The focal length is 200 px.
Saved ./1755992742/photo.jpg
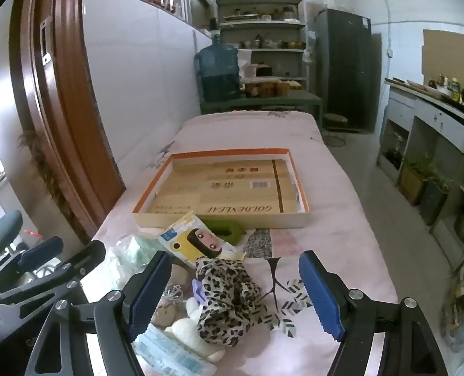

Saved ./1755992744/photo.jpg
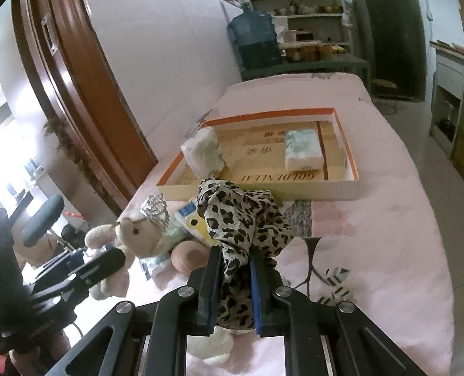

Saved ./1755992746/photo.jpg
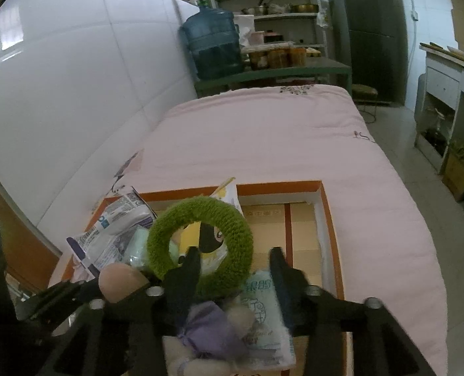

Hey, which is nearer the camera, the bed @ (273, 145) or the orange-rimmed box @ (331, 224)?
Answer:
orange-rimmed box
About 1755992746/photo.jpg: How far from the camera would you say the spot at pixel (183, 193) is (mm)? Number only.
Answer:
233
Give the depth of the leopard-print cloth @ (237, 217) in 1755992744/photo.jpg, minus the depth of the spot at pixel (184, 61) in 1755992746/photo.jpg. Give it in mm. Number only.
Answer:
-721
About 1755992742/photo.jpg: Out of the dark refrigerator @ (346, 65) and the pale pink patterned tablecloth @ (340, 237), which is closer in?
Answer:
pale pink patterned tablecloth
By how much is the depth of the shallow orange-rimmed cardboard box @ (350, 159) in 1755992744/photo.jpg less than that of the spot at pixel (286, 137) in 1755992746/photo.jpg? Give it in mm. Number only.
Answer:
81
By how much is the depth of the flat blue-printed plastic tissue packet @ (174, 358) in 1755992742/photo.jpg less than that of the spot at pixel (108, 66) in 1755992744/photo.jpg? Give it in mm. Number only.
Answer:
182
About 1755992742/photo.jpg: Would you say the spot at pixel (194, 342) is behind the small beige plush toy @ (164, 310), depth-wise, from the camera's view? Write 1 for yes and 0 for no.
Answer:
0
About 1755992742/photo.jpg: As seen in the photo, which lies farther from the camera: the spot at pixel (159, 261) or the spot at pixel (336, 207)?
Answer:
spot at pixel (336, 207)
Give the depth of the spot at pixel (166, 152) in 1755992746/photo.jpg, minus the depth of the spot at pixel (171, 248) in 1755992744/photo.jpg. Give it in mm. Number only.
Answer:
171
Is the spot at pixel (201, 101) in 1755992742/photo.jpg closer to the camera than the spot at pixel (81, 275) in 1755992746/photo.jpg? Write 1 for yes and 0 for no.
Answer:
0
